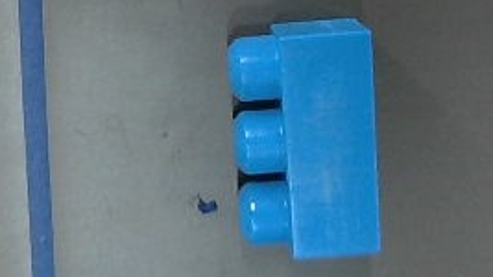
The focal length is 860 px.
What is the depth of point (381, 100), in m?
0.377
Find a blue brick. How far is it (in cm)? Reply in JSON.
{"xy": [311, 67], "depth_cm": 33.8}
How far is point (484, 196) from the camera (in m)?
0.388
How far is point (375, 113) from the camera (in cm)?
37.8
